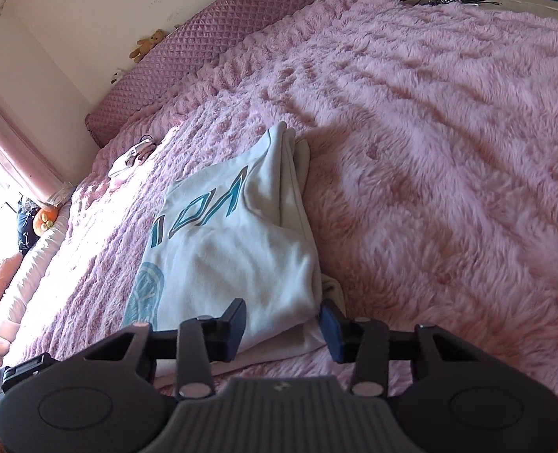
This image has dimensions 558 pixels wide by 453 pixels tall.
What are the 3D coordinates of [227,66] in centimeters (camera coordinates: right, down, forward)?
(-25.9, -80.4, 131.8)

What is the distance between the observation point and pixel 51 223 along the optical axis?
53.07 inches

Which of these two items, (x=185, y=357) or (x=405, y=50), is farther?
(x=405, y=50)

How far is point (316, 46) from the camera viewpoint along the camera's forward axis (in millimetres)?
842

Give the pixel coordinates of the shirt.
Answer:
(231,247)

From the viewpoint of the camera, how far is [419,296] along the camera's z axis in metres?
0.137

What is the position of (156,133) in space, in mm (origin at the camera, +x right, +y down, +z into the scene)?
(-667, -509, 1456)

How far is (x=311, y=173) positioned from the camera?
0.288m

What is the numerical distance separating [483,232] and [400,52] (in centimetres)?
38.9

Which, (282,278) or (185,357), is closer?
(185,357)

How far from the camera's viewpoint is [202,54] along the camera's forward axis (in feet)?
5.158

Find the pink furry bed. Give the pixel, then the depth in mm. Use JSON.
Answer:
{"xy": [443, 168], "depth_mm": 183}

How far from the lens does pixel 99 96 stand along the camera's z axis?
75.48 inches

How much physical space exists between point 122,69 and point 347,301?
242.3 centimetres

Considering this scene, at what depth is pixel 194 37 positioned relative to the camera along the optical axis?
1526 mm

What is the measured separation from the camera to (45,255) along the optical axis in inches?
46.13

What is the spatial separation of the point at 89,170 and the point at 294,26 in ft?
5.358

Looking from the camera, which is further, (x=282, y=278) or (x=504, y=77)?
(x=504, y=77)

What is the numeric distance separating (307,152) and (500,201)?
214 mm
